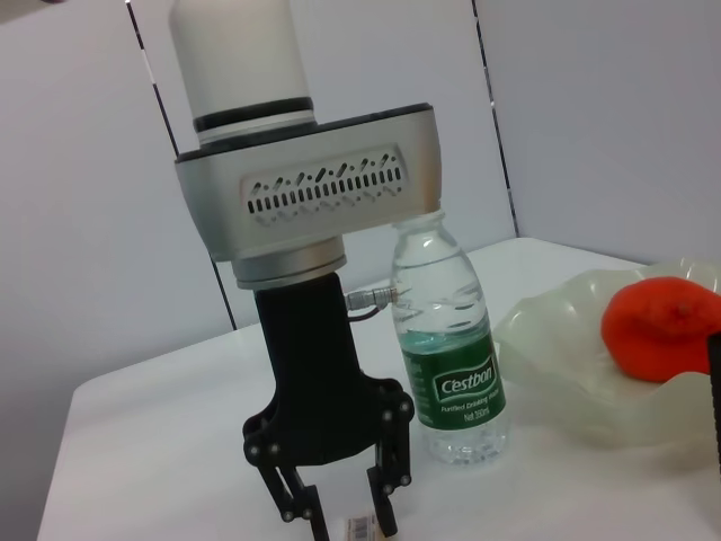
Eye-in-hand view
Point (664, 17) and point (521, 176): which is further from the camera?
Between point (664, 17) and point (521, 176), the greater distance from the camera belongs to point (521, 176).
ok so point (52, 313) and point (386, 397), which one is further away from the camera in this shot
Between point (52, 313) and point (386, 397), the one lying at greater depth is point (52, 313).
Please tell me the depth of point (33, 54) as seen from the camera.
Relative to the camera, point (33, 54) sits at a depth of 74.1 centimetres.
From the camera, how far is point (74, 56)?
The distance between the lens and point (74, 56) is 75.3 centimetres.
Can you estimate how far point (521, 176) is from point (52, 313)?
A straight line from point (52, 313) to point (521, 176) would be 60.4 centimetres long.
Give the depth of point (83, 218) relative to the camera.
Point (83, 218) is at a depth of 79.1 centimetres.
